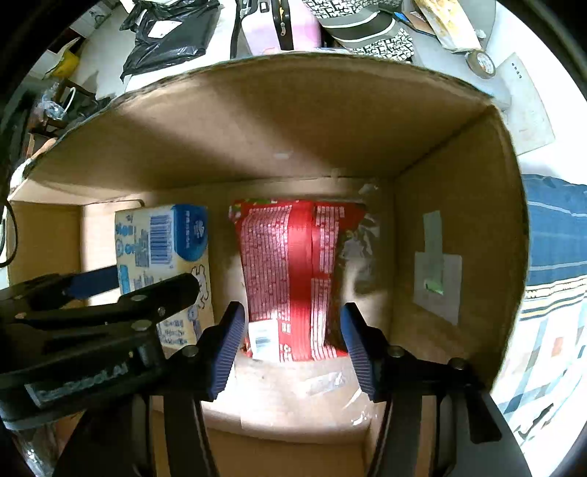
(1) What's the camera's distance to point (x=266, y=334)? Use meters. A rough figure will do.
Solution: ~0.13 meters
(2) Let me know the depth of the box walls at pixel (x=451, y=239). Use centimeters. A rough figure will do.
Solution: ~8 centimeters
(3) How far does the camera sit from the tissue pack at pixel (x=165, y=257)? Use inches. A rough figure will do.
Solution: ~5 inches
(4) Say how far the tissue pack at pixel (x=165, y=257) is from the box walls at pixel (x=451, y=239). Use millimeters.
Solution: ~148 millimeters
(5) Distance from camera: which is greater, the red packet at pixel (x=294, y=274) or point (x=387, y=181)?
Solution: point (x=387, y=181)
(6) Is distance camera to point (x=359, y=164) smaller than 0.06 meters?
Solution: nope
